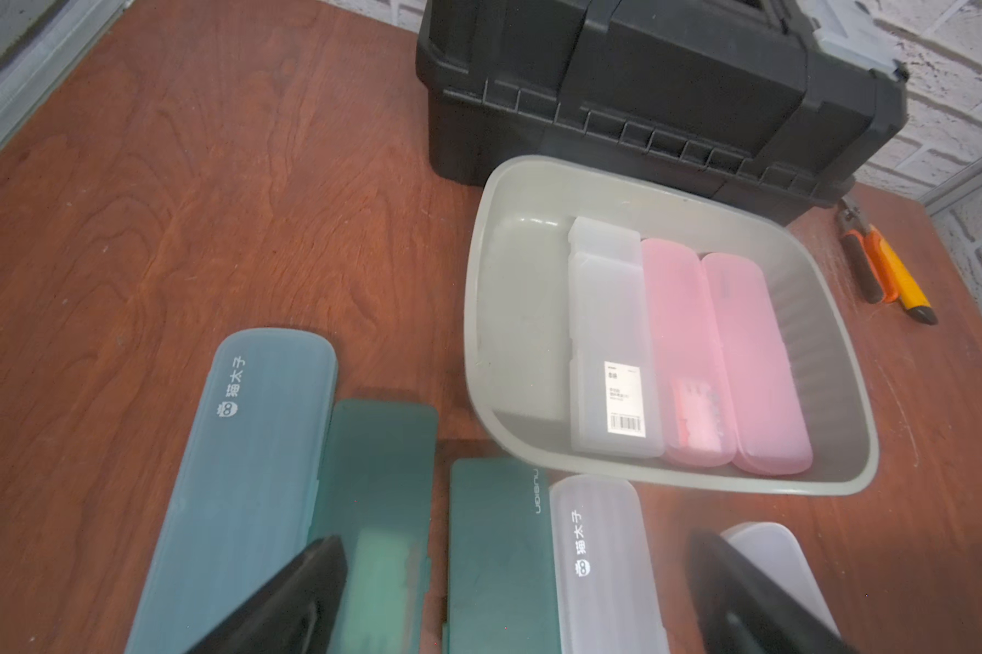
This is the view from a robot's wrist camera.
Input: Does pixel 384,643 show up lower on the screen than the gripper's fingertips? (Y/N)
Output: Y
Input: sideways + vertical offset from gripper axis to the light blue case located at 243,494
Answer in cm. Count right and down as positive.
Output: -16.5, 9.0
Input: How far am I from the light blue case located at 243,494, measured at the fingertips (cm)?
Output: 21.1
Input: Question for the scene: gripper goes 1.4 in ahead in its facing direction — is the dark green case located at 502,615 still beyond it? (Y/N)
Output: Y
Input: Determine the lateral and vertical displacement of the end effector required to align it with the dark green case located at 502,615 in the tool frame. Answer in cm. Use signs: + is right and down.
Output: -1.0, 15.1
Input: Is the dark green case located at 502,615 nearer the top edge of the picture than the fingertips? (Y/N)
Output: N
